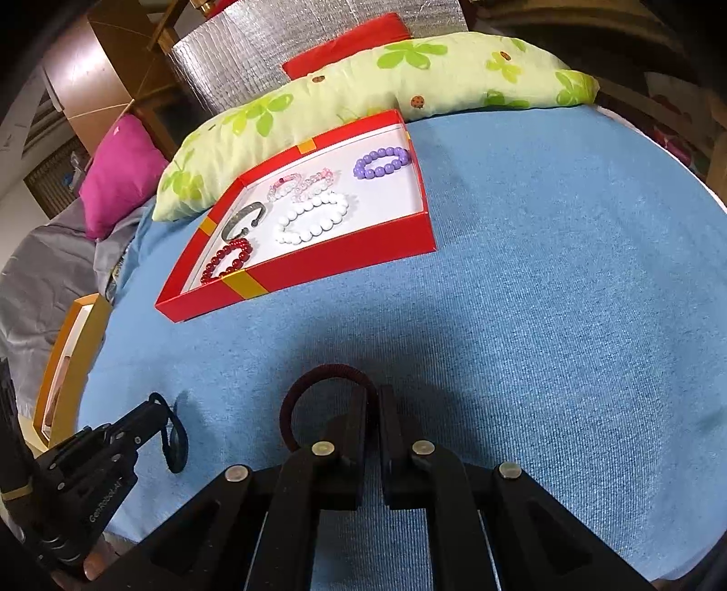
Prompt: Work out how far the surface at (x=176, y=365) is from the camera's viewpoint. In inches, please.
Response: approximately 8.1 in

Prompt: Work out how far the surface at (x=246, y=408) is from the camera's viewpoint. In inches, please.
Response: approximately 6.0 in

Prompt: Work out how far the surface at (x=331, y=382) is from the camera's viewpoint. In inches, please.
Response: approximately 5.6 in

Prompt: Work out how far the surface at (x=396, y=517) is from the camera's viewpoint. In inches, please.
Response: approximately 3.8 in

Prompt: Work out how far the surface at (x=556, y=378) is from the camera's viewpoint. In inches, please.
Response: approximately 4.0 in

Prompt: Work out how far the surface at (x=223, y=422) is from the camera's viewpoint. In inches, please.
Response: approximately 6.0 in

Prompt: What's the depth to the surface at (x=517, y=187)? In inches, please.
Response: approximately 7.0 in

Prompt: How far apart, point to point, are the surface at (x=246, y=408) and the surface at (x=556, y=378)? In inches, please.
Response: approximately 6.6 in

